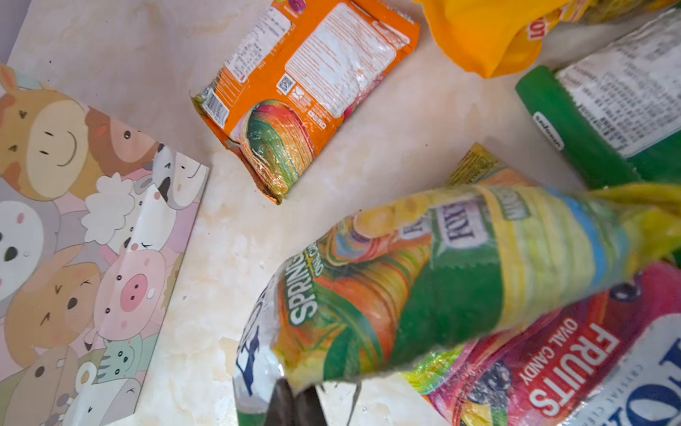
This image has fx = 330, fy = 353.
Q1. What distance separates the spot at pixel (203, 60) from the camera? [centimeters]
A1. 32.1

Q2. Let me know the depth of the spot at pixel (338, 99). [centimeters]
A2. 23.9

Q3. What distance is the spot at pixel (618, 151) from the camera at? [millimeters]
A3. 182

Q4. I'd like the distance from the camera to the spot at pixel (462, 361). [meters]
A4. 0.182

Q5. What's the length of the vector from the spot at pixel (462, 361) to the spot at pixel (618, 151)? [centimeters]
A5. 12.3

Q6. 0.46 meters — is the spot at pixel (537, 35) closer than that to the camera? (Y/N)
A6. Y

